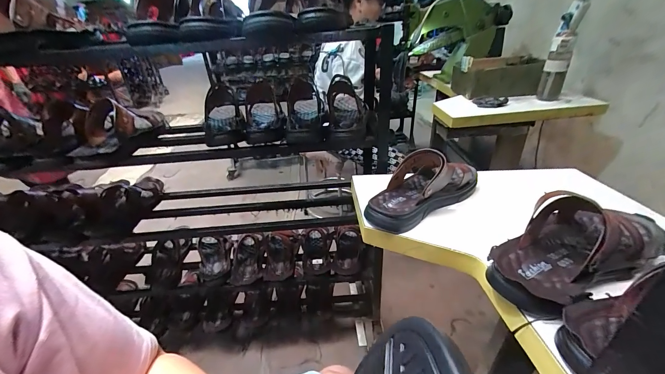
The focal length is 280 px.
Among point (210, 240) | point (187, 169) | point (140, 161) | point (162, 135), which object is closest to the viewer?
point (140, 161)

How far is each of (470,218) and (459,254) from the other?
0.157m

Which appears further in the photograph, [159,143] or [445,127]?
[445,127]

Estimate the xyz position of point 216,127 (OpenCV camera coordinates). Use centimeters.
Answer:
(-29.9, -15.3, 72.8)

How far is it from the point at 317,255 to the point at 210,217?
13.94 inches

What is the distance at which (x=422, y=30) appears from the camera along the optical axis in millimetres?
1429

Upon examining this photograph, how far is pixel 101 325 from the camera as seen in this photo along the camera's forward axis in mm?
233

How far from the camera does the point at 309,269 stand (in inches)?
34.93

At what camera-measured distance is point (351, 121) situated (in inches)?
26.99

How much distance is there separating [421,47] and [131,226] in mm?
1423

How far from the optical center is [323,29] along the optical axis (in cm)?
53.9

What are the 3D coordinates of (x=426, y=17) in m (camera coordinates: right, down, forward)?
(0.454, -0.826, 1.368)

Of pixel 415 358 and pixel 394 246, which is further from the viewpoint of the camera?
pixel 394 246

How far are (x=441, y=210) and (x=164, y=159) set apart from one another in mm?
622

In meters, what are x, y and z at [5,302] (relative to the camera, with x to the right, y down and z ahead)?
(-0.194, 0.068, 0.167)

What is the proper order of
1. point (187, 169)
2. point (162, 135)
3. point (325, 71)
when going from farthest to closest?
point (187, 169), point (325, 71), point (162, 135)

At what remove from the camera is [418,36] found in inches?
57.99

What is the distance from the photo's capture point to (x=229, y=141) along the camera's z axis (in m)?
0.652

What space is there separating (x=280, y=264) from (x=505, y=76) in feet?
3.563

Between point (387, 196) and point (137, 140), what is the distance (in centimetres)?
60.4

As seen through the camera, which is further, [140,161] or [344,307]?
[344,307]

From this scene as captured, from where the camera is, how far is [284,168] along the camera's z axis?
90.58 inches

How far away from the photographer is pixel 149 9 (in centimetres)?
62.6
